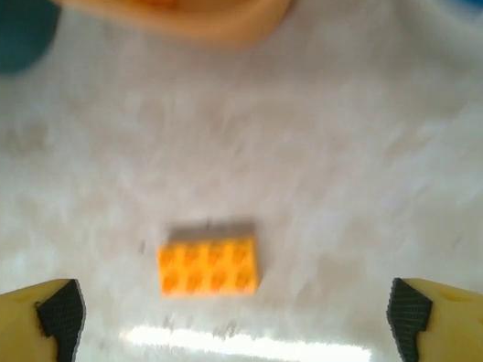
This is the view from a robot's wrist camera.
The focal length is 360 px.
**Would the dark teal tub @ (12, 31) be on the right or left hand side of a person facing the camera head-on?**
right

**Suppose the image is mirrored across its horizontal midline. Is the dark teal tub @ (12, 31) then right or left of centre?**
left

